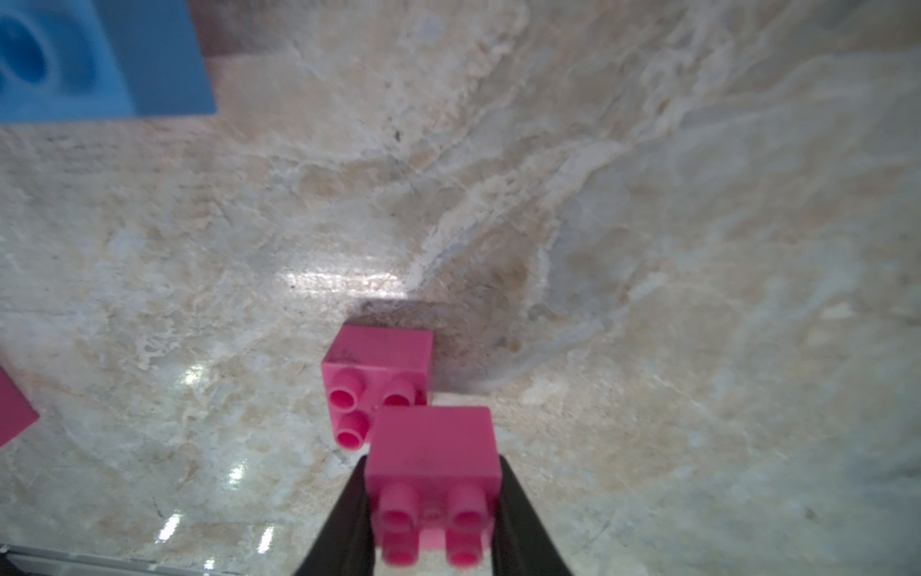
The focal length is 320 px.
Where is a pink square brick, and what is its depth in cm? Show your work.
Position in the image: (375, 363)
Edges: (324, 385), (427, 393)
Apparent span = √((427 − 324)² + (393 − 385)²) = 103 px
Real span ≈ 3.1 cm
Depth = focal length × real span ÷ apparent span = 320 × 3.1 ÷ 103 = 9.6 cm
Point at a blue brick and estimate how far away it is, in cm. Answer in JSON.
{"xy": [94, 58], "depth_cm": 4.6}
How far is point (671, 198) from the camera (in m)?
0.084
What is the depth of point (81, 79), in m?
0.046
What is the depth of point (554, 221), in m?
0.089
